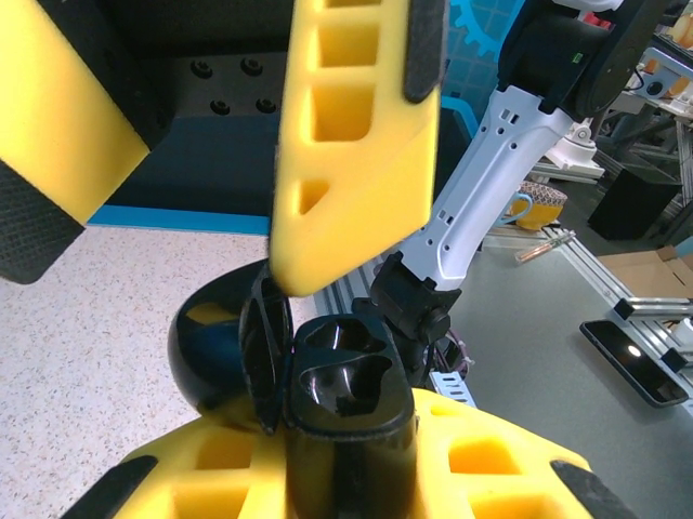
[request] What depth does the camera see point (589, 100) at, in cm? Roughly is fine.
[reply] 33
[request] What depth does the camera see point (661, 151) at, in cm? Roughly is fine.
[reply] 348
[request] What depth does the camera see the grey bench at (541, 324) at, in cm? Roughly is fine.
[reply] 66
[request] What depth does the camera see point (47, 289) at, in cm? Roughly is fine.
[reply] 50
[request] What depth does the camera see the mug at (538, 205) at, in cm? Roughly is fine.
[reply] 86
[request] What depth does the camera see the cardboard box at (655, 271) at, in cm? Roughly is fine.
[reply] 144
